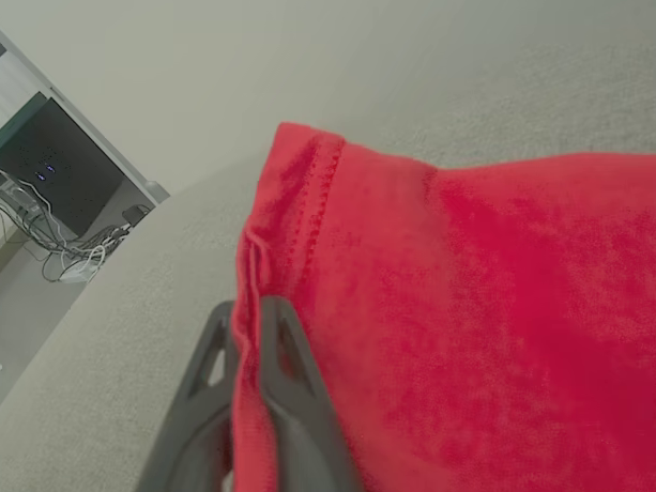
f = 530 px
estimated depth of the surface at (116, 196): 216.9 cm
the surface at (149, 49) z-depth: 81.7 cm
the surface at (179, 75)-the surface at (195, 472) closer to camera: The surface at (195, 472)
direct distance the surface at (116, 196)–the surface at (126, 431): 209.8 cm
front-most of the surface at (75, 185), the surface at (126, 431): The surface at (126, 431)
Euclidean the surface at (179, 75)–the surface at (3, 454): 66.3 cm
distance from camera to the surface at (3, 454): 33.5 cm
line length the surface at (75, 185) to the surface at (149, 49): 141.8 cm
